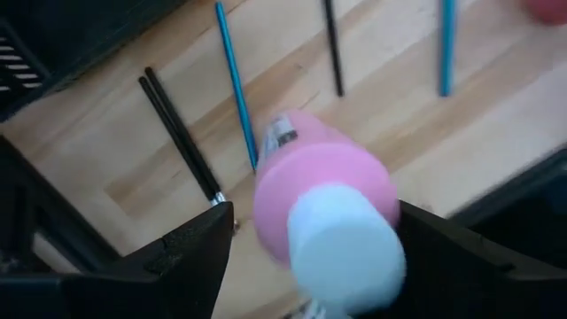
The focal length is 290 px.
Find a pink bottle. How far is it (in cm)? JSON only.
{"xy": [328, 209], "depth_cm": 6.9}
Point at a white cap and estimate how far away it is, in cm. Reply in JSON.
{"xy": [347, 257], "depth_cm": 6.7}
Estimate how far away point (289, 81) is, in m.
0.213
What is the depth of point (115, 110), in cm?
21.3
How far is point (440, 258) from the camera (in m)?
0.076
